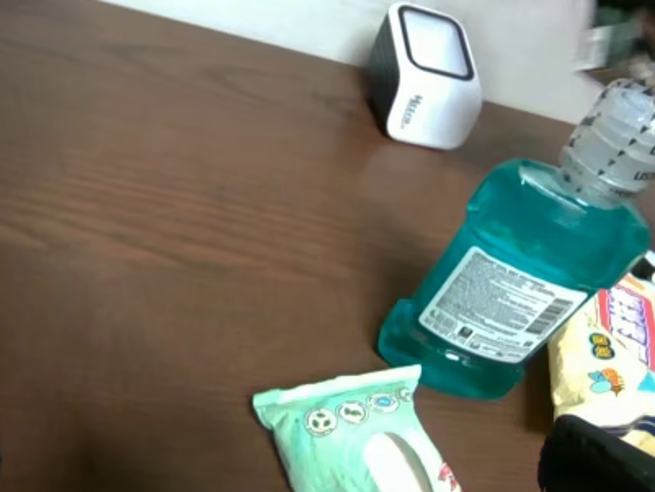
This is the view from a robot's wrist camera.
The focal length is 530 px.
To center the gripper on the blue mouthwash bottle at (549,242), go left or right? Right.
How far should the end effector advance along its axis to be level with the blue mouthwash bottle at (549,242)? 13.2 centimeters.
